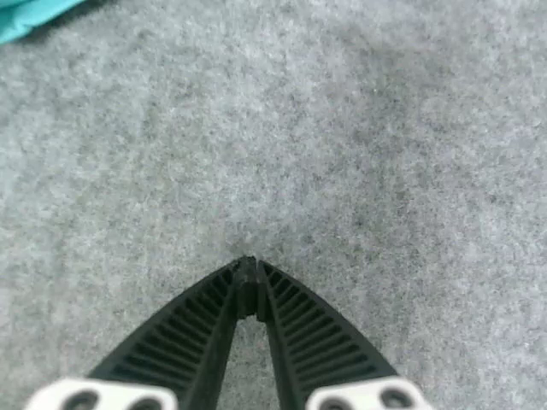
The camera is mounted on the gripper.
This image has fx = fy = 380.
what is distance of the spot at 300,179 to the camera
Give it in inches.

5.5 in.

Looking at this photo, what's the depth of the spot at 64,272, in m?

0.125 m.

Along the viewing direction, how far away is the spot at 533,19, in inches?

6.3 in.

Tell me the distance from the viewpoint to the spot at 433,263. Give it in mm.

148 mm.

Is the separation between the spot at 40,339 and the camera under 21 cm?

Yes.

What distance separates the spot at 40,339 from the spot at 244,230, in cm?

7.3 cm.

